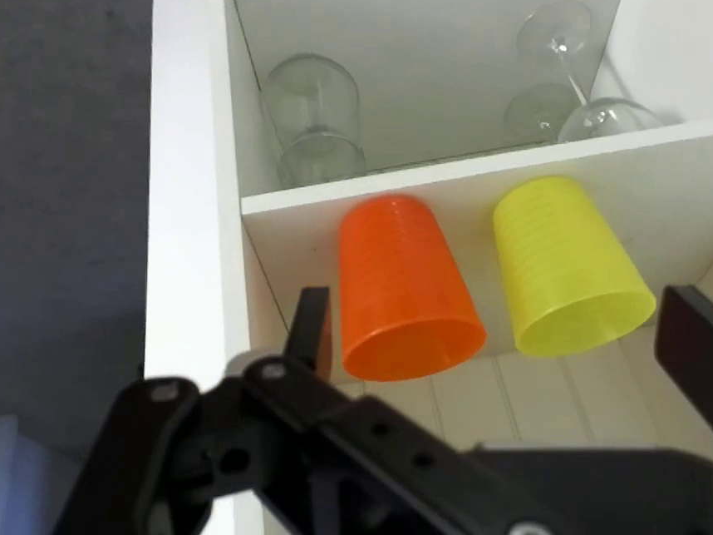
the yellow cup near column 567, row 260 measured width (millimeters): 68
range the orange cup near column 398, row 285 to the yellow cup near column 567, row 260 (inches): 3.7
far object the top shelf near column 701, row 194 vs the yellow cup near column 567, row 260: top shelf
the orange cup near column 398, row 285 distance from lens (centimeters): 30.9
